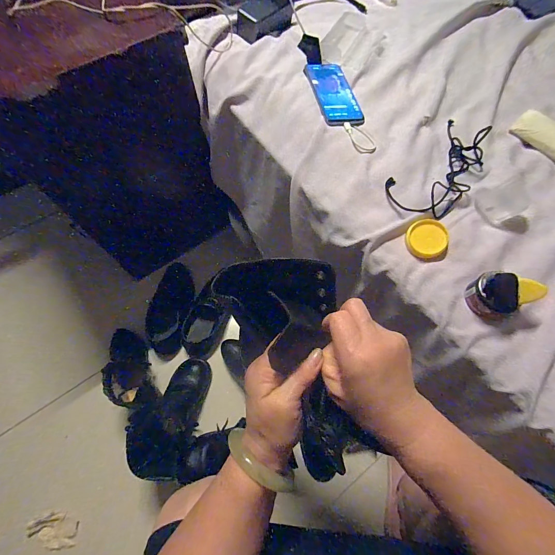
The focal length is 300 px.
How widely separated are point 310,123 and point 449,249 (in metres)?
0.310

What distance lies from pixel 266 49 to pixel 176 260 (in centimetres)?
55.3

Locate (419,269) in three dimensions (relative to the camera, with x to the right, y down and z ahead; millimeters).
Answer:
(205, -11, 428)

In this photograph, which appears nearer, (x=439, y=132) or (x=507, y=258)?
(x=507, y=258)

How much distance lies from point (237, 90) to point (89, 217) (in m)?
0.477

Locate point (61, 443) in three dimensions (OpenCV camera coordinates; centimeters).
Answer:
(-55.0, 42.3, 75.2)

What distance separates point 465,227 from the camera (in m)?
0.439

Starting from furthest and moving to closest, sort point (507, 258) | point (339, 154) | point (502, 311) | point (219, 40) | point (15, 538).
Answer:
point (15, 538), point (219, 40), point (339, 154), point (507, 258), point (502, 311)

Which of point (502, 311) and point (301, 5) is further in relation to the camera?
point (301, 5)

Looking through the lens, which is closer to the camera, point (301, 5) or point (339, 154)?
point (339, 154)

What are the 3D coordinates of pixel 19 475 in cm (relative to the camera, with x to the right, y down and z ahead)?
(-60.2, 46.3, 69.0)

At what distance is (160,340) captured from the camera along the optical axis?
824 mm

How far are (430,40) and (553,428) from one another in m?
0.747

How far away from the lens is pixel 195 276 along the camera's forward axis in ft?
2.848

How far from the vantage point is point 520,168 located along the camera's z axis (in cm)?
47.9

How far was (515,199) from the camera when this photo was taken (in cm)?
44.3

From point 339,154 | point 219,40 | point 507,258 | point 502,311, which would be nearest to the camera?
point 502,311

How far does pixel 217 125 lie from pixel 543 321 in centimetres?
63.8

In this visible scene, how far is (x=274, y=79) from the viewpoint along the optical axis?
0.550 meters

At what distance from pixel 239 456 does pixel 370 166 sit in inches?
17.47

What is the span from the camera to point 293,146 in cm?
52.2

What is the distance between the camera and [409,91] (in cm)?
55.2
